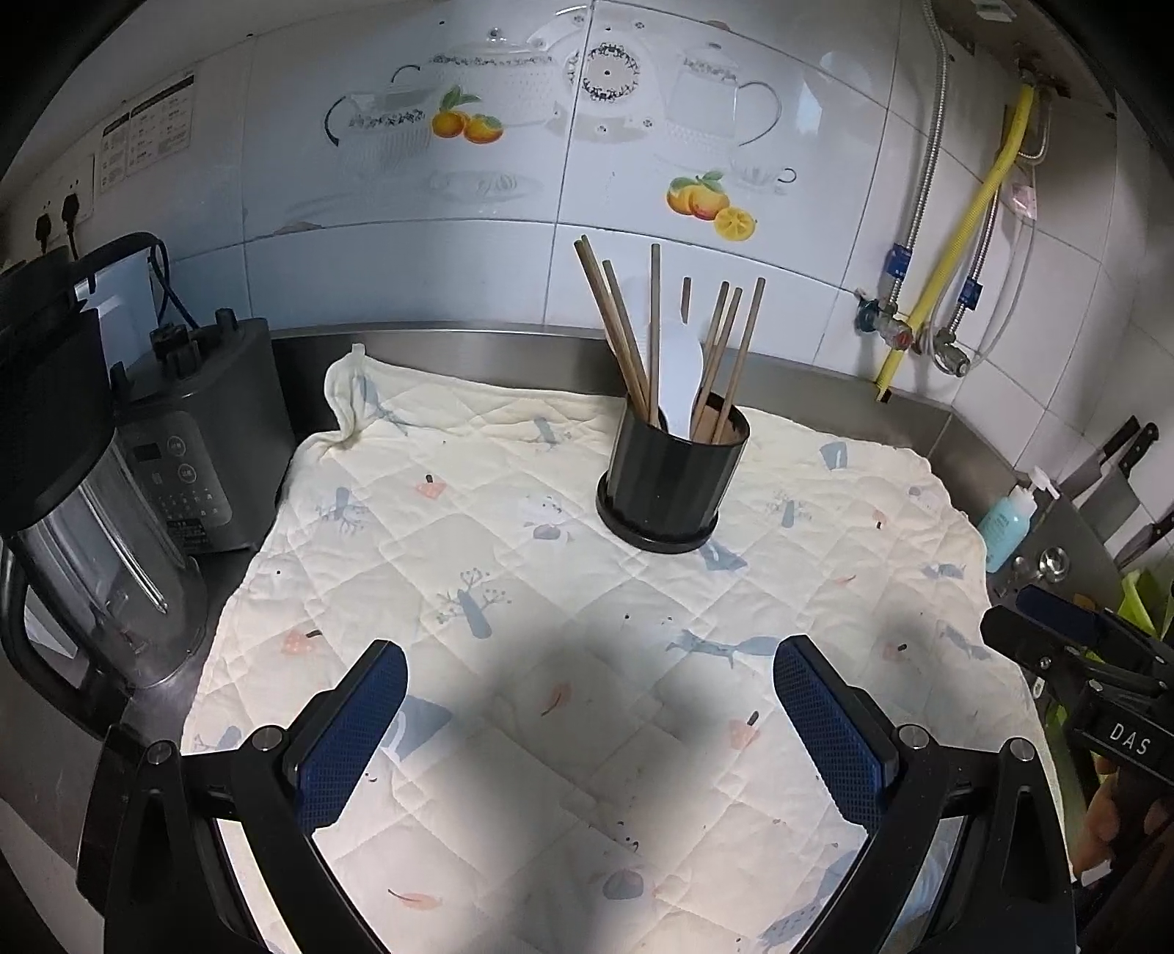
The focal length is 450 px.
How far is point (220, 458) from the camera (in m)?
0.25
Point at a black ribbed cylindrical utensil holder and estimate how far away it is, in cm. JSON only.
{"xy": [662, 488], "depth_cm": 34.0}
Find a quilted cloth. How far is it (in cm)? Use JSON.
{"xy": [593, 770], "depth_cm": 23.6}
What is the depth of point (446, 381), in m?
0.42
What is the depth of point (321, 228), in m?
0.32
